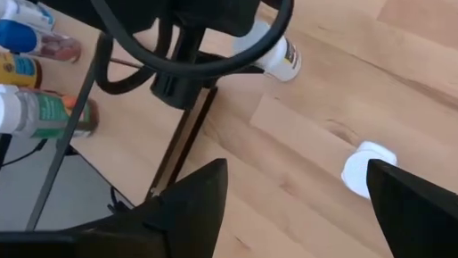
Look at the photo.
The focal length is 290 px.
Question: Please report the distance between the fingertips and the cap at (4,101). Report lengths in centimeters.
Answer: Measured at the fingertips, my distance to the cap at (4,101) is 42cm.

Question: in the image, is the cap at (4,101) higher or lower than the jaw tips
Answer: In the image, the cap at (4,101) appears higher than the jaw tips.

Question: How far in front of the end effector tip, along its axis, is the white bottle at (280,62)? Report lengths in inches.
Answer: The approach-axis offset between the TCP and the white bottle at (280,62) is 9in.

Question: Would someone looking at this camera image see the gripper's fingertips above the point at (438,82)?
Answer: No.

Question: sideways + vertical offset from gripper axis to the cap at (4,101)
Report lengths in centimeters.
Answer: The in-plane displacement from the gripper axis to the cap at (4,101) amounts to 34cm to the left and 4cm down.

